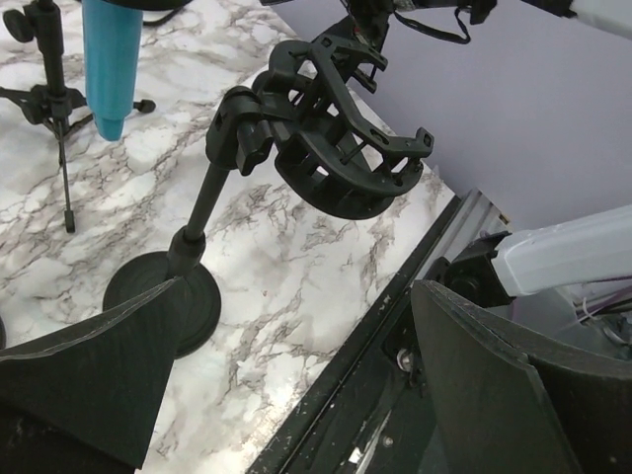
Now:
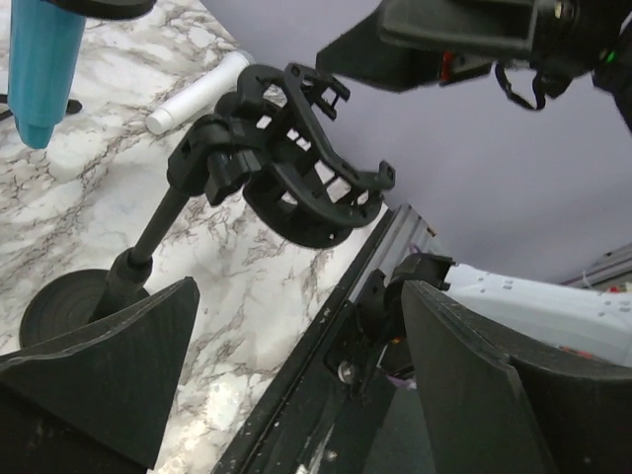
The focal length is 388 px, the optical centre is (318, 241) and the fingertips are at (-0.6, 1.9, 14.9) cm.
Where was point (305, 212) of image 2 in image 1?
[337, 181]
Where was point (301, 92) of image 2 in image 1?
[331, 62]
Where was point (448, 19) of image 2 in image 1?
out of view
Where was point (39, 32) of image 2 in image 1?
[103, 30]
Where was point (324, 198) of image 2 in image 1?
[353, 166]
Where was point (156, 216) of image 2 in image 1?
[202, 192]
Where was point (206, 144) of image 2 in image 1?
[235, 114]
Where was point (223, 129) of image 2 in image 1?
[251, 100]
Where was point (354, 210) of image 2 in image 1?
[386, 178]
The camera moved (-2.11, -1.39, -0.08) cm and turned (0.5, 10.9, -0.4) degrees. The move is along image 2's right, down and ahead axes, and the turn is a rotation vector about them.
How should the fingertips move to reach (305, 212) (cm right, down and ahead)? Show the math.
In image 1: (337, 181)
Lens distortion: small
Corrected for the turn = (337, 181) rotated by (-0.5, -10.9, 0.4) degrees = (263, 184)
Shift in x = 263 - 305 = -42 px
Pixels from centre = 263 - 318 = -55 px
Depth = (focal length * move right - pixels from centre * move ahead) / shift = (388 * (-2.11) - (-55) * (-0.08)) / (-42) = (-818.68 - 4.4) / (-42) = -823.08 / (-42) = 19.6 cm
Right of the camera = (x - centre x) * depth / focal length = (305 - 318) * 19.6 / 388 = -0.7 cm
Down from the camera = (y - centre y) * depth / focal length = (212 - 241) * 19.6 / 388 = -1.5 cm
Offset = (right, down, depth) - fingertips = (-0.7, -1.5, 19.6) - (-0.6, 1.9, 14.9) = (-0.1, -3.4, 4.7) cm
Between the fingers? no
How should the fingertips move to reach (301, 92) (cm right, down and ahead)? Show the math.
In image 1: (331, 62)
Lens distortion: small
Corrected for the turn = (331, 62) rotated by (-0.5, -10.9, 0.4) degrees = (258, 64)
Shift in x = 258 - 301 = -43 px
Pixels from centre = 258 - 318 = -60 px
Depth = (focal length * move right - pixels from centre * move ahead) / shift = (388 * (-2.11) - (-60) * (-0.08)) / (-43) = (-818.68 - 4.8) / (-43) = -823.48 / (-43) = 19.2 cm
Right of the camera = (x - centre x) * depth / focal length = (301 - 318) * 19.2 / 388 = -0.8 cm
Down from the camera = (y - centre y) * depth / focal length = (92 - 241) * 19.2 / 388 = -7.4 cm
Offset = (right, down, depth) - fingertips = (-0.8, -7.4, 19.2) - (-0.6, 1.9, 14.9) = (-0.2, -9.3, 4.3) cm
Between the fingers? no
